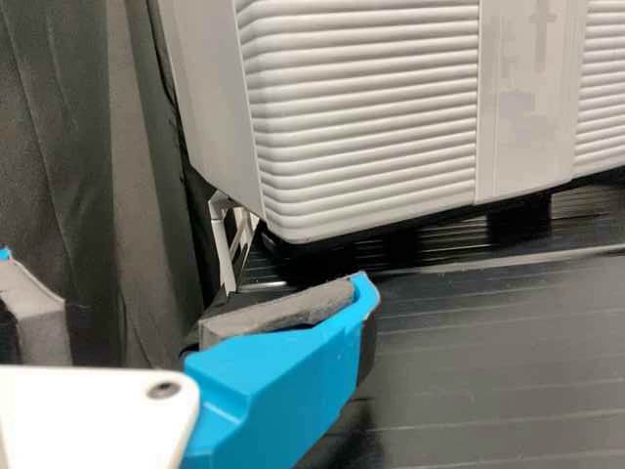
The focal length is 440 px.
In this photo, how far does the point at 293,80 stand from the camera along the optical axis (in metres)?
0.183

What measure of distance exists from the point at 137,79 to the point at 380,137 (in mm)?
399

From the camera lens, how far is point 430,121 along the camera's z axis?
21.1 centimetres

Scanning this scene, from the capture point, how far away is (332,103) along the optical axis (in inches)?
7.48

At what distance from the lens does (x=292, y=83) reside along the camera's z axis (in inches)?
7.24

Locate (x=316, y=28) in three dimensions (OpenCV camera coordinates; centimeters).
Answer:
(0.3, -8.2, 18.0)

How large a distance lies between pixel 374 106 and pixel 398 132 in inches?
0.72

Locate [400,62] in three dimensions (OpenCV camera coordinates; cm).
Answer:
(4.1, -7.4, 19.5)

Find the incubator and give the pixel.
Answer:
[210, 108]

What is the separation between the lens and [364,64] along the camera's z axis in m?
0.189

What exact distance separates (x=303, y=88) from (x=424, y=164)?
0.073 meters

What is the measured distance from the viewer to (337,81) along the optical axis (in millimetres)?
188

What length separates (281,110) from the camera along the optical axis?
0.612ft

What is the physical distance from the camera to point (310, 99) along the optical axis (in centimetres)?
18.7

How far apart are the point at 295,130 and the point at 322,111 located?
0.014m
